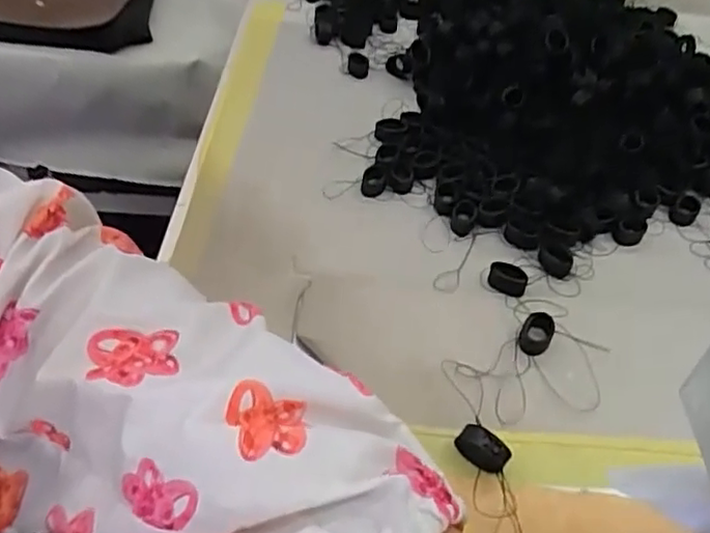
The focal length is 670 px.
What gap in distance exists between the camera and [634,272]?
35.9 centimetres

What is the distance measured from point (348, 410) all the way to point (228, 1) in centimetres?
61.8

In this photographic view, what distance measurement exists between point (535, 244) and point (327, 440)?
0.209 metres

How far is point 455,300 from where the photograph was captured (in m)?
0.336

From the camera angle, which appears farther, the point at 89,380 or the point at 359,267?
the point at 359,267

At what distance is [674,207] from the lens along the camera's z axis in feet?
1.332

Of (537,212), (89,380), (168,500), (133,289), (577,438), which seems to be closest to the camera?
(168,500)

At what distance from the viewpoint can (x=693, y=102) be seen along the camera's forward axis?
0.452m

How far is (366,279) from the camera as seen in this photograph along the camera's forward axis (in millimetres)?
342

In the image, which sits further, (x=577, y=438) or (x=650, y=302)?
(x=650, y=302)

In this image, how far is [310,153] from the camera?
1.277ft

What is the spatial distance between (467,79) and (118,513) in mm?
350

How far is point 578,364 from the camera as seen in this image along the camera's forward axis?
310mm

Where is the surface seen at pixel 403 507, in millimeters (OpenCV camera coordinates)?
(14, 69, 192)

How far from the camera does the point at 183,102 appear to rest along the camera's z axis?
65.9cm

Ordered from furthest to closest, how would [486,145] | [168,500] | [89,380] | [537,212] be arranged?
1. [486,145]
2. [537,212]
3. [89,380]
4. [168,500]

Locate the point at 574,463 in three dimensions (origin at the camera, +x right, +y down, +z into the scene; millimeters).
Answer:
(93, 83, 279)

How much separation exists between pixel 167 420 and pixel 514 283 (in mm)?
198

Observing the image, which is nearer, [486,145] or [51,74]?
[486,145]

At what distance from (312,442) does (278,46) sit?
0.371 metres

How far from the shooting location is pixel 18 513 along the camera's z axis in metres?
0.241

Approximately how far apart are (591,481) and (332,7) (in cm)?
42.4

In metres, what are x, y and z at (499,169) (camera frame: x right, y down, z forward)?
(0.087, -0.058, 0.400)
